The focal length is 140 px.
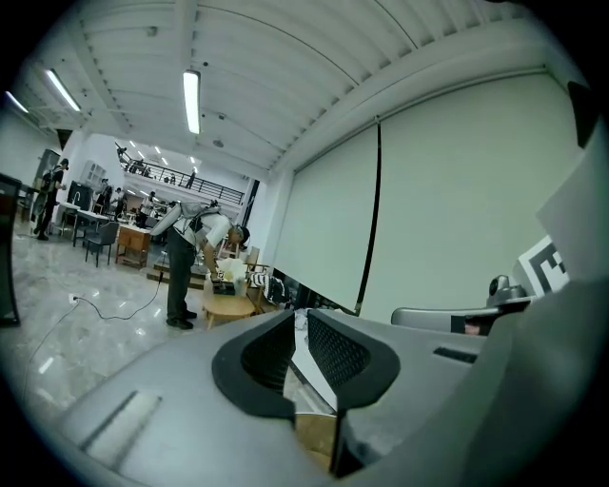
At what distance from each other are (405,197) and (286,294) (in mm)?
1418

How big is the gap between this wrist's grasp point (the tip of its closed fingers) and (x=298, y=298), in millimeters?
1708

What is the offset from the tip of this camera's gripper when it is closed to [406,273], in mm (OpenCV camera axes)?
(628, 150, 665)

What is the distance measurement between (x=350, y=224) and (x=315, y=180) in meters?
1.04

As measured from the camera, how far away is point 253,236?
331.4cm

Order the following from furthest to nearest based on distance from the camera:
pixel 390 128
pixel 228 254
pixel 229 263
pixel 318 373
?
pixel 228 254
pixel 229 263
pixel 390 128
pixel 318 373

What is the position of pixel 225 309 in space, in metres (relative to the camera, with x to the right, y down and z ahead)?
(-0.716, 0.629, 1.144)

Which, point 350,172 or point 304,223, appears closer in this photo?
point 350,172

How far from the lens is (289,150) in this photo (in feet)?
7.67

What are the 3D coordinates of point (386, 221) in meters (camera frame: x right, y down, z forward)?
(0.603, -0.145, 0.967)

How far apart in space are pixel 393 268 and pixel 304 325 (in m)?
0.94

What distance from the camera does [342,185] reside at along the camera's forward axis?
1458 mm

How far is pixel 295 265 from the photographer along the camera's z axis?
6.063 feet

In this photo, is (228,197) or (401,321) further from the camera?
(228,197)

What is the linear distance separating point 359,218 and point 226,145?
305.7 centimetres

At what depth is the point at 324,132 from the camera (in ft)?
5.19

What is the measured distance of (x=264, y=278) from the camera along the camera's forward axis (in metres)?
1.47

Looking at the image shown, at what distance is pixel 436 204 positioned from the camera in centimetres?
68.5

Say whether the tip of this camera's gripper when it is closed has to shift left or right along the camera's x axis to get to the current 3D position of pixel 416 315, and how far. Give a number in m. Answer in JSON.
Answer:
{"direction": "right", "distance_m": 0.093}

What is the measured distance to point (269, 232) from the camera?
95.58 inches

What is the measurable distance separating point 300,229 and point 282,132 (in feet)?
5.47

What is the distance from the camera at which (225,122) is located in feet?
6.03

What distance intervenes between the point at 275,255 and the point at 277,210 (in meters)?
0.79

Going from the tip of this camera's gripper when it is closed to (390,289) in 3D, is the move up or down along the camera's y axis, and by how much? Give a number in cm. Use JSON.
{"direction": "down", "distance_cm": 26.7}

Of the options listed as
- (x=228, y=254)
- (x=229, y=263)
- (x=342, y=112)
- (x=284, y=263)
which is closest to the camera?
(x=342, y=112)

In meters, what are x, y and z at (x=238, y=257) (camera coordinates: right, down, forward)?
(-1.587, 0.396, 3.260)

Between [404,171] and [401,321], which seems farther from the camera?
[404,171]
